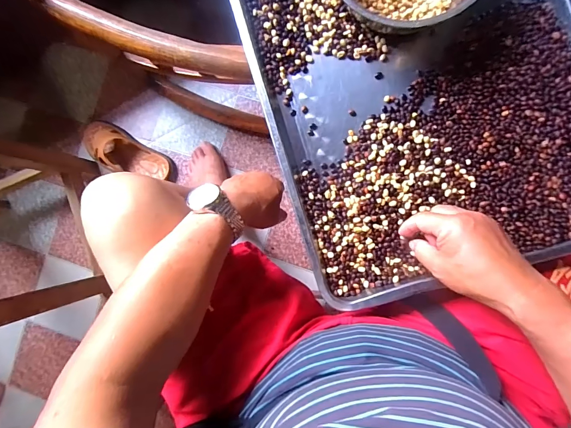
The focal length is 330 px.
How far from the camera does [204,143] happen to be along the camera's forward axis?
85.3cm

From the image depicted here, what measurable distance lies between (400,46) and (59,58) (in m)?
0.913

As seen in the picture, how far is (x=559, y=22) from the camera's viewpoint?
1.302 ft

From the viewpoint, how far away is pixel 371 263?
42.4 cm

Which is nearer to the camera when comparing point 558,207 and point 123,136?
point 558,207

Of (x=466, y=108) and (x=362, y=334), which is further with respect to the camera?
(x=466, y=108)

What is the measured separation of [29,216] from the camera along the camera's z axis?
0.920 meters

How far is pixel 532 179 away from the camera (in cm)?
39.1

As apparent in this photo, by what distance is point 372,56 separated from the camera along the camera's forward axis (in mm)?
430

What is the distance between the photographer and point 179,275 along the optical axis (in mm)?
328

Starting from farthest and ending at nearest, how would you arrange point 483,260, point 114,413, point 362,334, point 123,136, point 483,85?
point 123,136, point 483,85, point 362,334, point 483,260, point 114,413

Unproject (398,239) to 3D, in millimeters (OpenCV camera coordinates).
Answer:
(146, 33, 423)

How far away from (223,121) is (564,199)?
27.32 inches

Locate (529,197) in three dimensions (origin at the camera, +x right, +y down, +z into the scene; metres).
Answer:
(0.292, -0.020, 0.390)

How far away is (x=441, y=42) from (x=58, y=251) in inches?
40.01

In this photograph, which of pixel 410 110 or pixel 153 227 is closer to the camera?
pixel 153 227

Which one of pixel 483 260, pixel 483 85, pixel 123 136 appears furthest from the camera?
pixel 123 136

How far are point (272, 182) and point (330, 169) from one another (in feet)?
0.269

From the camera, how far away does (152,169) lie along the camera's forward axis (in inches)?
34.08

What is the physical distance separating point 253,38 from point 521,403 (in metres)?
0.551

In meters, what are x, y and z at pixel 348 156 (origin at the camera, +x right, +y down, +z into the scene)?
(0.083, -0.076, 0.431)

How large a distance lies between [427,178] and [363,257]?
127 millimetres

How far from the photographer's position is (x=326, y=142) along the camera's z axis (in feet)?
1.433
